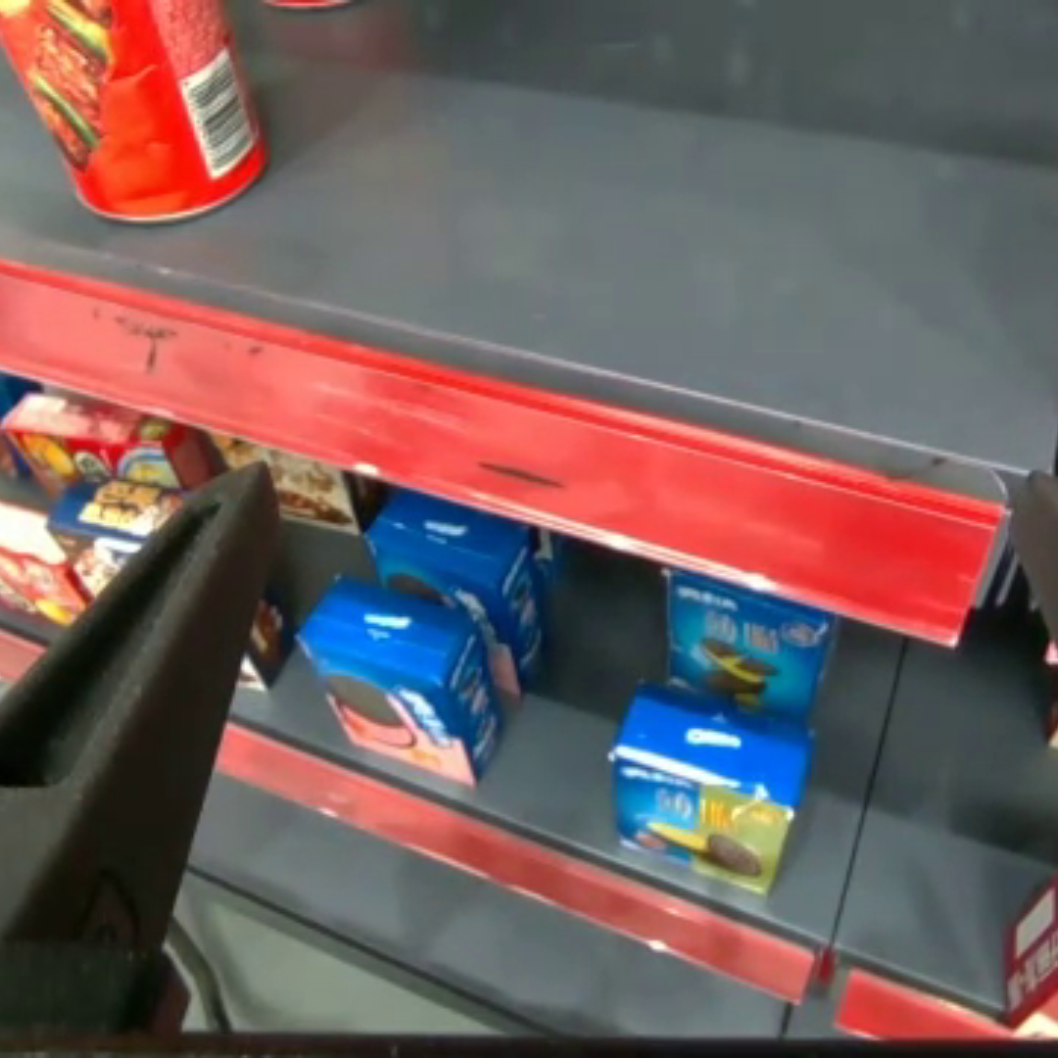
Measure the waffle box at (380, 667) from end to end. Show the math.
True size ≈ 13.4 cm
Opposite edges: (300, 639), (500, 711)
Apparent size = √((500 − 300)² + (711 − 639)²) = 213 px
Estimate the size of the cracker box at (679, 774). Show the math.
True size ≈ 9.8 cm
Opposite edges: (612, 752), (796, 813)
Apparent size = √((796 − 612)² + (813 − 752)²) = 194 px
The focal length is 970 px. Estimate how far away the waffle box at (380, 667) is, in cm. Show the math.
Distance from the camera = focal length × true size ÷ apparent size = 970 × 13.4 ÷ 213 = 61.0 cm
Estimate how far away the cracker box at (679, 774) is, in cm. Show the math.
Distance from the camera = focal length × true size ÷ apparent size = 970 × 9.8 ÷ 194 = 49.0 cm
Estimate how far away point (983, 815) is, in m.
0.594
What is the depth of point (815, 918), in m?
0.564
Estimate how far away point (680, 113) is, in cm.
35.1
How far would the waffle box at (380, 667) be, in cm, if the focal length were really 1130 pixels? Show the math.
Distance from the camera = focal length × true size ÷ apparent size = 1130 × 13.4 ÷ 213 = 71.1 cm
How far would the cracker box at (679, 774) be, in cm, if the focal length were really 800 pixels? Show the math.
Distance from the camera = focal length × true size ÷ apparent size = 800 × 9.8 ÷ 194 = 40.4 cm
